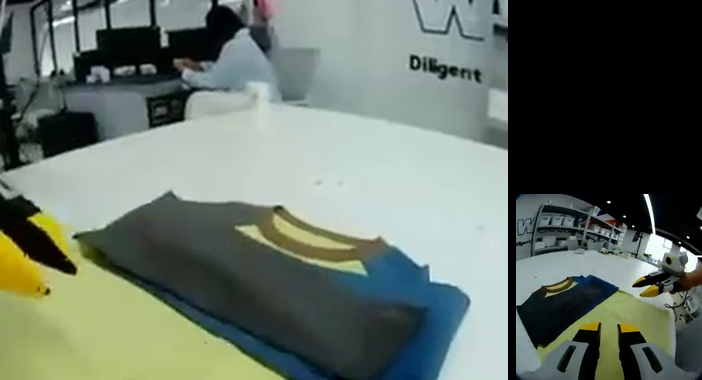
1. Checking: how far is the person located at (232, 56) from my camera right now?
approx. 2111 mm
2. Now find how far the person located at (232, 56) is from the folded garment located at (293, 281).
approx. 2026 mm
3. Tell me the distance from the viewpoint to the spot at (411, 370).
approx. 192 mm
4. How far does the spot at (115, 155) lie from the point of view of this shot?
approx. 647 mm
